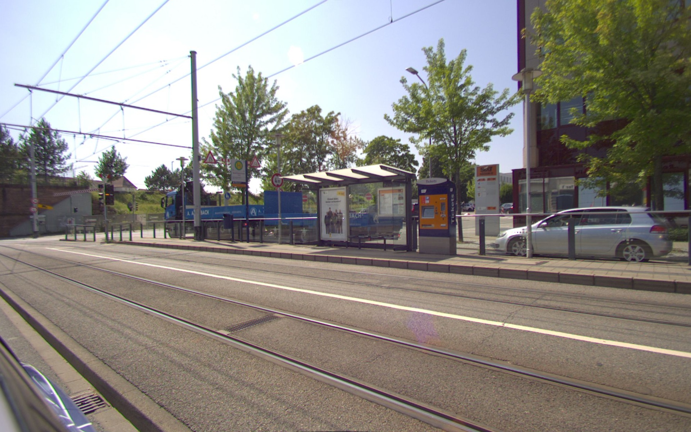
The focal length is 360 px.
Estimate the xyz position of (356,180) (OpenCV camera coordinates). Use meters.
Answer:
(0.54, -1.10, 12.04)

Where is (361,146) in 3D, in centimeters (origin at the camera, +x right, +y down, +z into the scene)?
(309, -961, 5205)

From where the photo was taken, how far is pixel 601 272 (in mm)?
5850

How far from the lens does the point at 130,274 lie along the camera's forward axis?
28.8 ft

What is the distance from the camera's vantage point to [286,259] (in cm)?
1040

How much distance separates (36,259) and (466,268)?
15063 millimetres

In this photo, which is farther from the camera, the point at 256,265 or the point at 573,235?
the point at 256,265

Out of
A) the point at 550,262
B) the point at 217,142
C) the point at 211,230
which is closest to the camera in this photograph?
the point at 550,262

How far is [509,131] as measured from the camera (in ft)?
50.7

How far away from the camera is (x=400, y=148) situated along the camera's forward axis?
2243 inches

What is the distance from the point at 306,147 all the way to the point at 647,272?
47.7 metres

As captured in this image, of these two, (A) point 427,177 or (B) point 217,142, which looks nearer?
(A) point 427,177

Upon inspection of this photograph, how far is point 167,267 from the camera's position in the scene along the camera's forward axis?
9445 mm

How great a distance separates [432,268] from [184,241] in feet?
44.1

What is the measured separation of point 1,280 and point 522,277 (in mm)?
11499

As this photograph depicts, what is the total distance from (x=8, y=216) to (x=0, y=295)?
1723 inches

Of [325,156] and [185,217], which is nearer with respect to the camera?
[185,217]

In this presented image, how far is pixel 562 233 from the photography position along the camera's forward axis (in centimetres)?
969

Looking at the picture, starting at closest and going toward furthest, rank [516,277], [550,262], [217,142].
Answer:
[516,277]
[550,262]
[217,142]

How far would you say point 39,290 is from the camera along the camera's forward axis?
7.12 metres

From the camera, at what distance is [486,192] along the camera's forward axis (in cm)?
1827

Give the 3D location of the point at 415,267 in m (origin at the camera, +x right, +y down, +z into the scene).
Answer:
(1.67, 1.13, 7.95)

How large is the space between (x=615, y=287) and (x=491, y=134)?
1050cm
